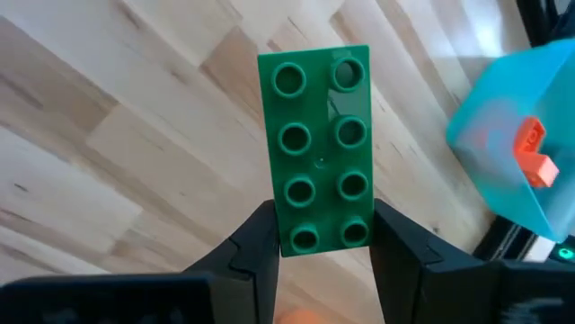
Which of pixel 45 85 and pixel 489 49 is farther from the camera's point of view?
pixel 489 49

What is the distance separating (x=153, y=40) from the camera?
164 millimetres

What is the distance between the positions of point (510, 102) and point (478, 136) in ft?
0.127

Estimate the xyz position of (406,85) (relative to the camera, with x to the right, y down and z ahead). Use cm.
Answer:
(10.2, -6.9, 26.2)

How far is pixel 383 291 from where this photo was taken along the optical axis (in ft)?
0.261

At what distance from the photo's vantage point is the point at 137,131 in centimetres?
17.0

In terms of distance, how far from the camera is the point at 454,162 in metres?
0.318

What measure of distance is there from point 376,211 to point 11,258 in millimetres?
192

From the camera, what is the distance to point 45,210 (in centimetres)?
15.8

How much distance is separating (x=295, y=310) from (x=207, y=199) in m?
0.134

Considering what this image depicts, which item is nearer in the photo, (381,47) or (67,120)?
(67,120)

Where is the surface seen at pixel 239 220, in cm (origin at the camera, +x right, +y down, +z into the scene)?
(-3.9, 4.1, 21.3)

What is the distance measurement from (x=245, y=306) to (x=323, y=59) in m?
0.062

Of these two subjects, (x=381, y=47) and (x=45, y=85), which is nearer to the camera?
(x=45, y=85)

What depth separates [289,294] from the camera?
249 mm

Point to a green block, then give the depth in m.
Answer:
[314,143], 0.082 m

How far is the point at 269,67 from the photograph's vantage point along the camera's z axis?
78 mm

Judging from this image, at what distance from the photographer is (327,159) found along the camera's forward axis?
3.28 inches
